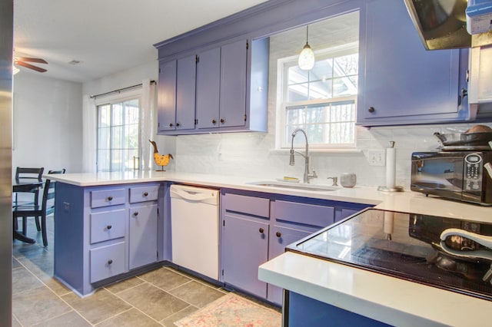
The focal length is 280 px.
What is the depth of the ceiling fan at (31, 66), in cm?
325.6
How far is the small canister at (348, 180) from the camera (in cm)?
211.5
